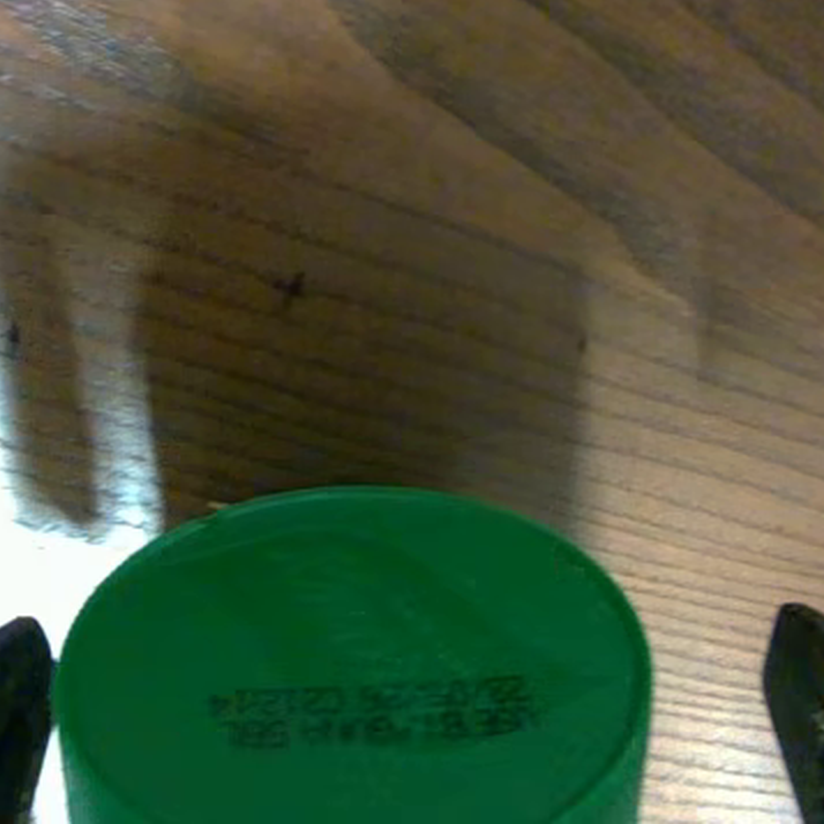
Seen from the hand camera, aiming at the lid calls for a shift up.
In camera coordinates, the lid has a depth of 8.0 centimetres.
